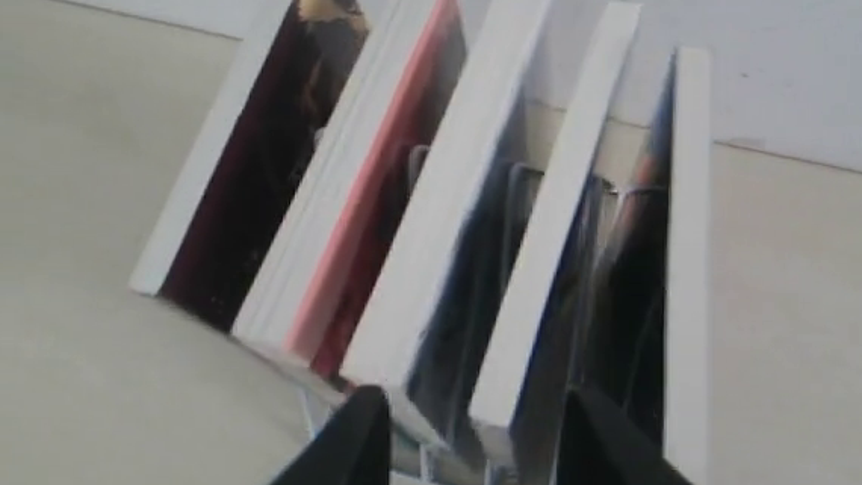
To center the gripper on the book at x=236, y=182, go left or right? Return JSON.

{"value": "left"}

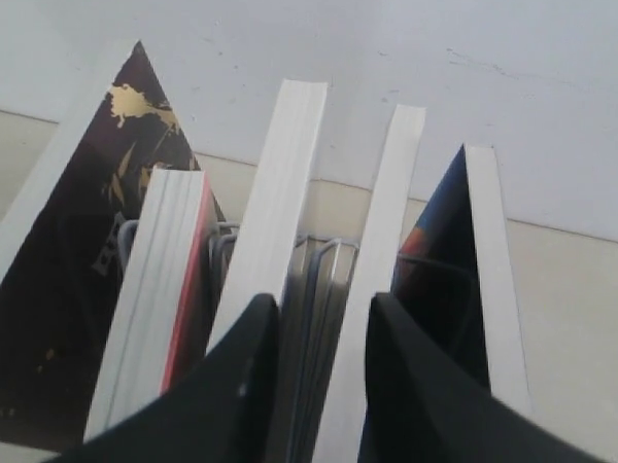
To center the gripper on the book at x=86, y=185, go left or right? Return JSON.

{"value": "left"}

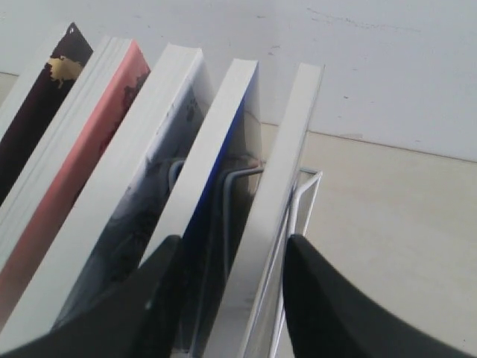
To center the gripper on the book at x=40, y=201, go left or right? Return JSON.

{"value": "left"}

